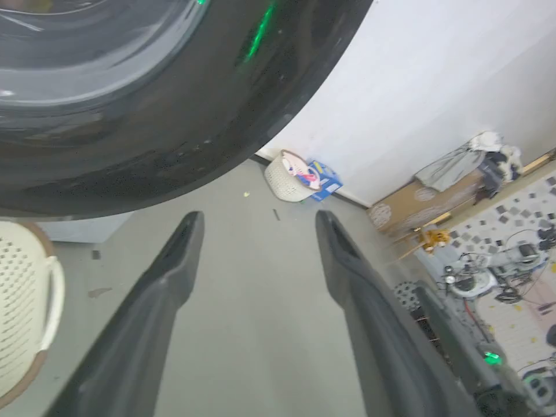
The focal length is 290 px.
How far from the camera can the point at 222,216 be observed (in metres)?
0.997

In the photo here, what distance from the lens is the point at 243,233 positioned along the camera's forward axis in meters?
1.043

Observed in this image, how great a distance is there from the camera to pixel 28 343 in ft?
1.054

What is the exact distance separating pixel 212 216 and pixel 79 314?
51.5 centimetres

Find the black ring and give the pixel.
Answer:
(125,145)

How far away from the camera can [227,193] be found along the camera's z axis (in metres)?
1.115

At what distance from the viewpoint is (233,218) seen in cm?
104.2

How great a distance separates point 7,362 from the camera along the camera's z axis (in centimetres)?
32.7

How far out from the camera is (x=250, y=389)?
686 millimetres

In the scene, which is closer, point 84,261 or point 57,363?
point 57,363

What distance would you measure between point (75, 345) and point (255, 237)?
0.699m

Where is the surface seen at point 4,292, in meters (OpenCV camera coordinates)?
(-0.403, 0.125, 0.383)

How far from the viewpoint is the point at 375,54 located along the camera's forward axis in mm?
1056

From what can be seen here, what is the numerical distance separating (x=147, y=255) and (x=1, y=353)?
1.097 feet

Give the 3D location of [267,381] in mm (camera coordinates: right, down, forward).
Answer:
(-28, 452, 739)

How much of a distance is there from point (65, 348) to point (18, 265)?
6.51 inches

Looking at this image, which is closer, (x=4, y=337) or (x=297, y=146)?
(x=4, y=337)

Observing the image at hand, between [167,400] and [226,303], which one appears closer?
[167,400]
